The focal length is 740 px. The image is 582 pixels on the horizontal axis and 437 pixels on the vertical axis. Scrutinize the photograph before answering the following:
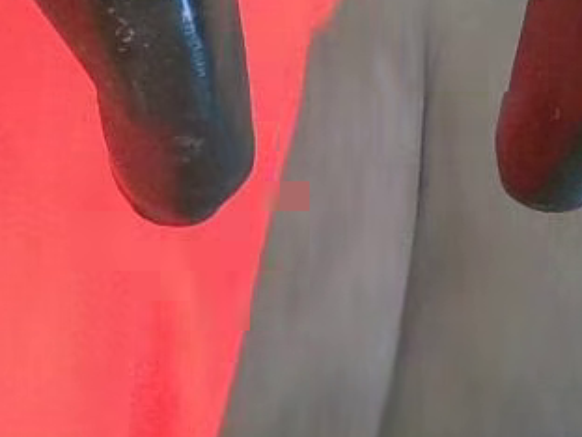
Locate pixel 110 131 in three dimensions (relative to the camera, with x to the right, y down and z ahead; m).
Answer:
(-0.019, -0.009, 0.078)

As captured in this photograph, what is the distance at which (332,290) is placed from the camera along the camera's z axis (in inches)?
14.53

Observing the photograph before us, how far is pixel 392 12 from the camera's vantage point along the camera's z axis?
376mm

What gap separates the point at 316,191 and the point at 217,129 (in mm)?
276

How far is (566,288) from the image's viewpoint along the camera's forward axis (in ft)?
1.350

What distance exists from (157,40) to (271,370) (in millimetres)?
315

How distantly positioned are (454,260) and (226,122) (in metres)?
0.338

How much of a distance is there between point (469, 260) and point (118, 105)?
0.352 metres

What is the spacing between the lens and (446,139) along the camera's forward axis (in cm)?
38.8

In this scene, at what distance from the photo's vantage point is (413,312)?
1.323 feet

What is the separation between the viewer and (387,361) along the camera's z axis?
0.402m

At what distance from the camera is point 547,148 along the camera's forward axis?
8.7 centimetres

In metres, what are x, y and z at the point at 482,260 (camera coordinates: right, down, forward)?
(0.105, 0.023, 0.402)

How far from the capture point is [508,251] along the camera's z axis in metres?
0.401

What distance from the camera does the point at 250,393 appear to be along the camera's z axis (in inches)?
14.28

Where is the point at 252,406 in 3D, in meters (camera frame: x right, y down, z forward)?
(-0.019, 0.092, 0.366)

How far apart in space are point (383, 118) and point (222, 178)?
0.289 m
